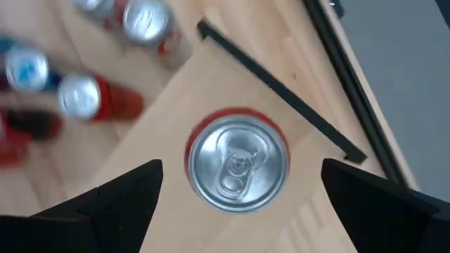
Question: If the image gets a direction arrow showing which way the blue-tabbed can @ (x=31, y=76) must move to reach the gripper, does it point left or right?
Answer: Right

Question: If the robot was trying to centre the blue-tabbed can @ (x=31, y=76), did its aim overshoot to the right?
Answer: Yes

